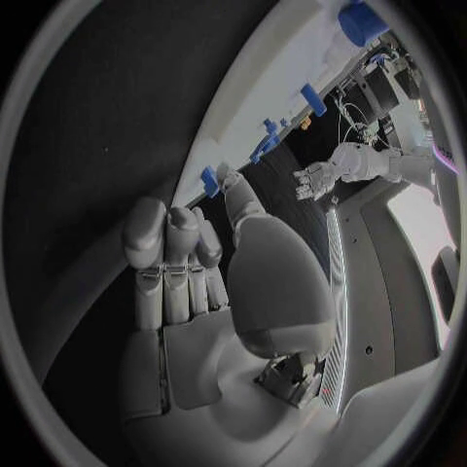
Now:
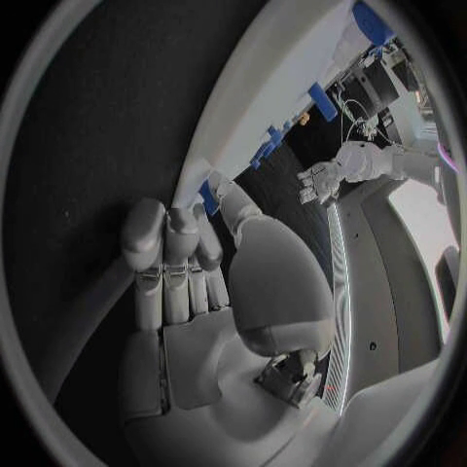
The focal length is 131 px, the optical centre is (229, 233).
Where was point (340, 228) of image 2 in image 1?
[338, 232]
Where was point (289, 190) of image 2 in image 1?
[288, 192]
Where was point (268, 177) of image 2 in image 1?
[267, 178]
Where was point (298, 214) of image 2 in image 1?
[297, 216]
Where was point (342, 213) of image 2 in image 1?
[341, 218]
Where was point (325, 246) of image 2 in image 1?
[323, 249]
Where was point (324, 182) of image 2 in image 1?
[320, 181]
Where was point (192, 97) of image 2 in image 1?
[208, 89]
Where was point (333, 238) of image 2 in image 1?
[332, 243]
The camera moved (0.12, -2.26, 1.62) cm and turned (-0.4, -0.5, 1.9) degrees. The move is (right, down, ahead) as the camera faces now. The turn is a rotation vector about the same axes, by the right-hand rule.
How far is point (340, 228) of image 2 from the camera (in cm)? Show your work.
Same point in image 1: (338, 232)
Lens distortion: too large to triangulate
Depth ~ 221.5 cm
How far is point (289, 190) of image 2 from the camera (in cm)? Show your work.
Same point in image 1: (288, 192)
Lens distortion: too large to triangulate
Depth ~ 152.2 cm
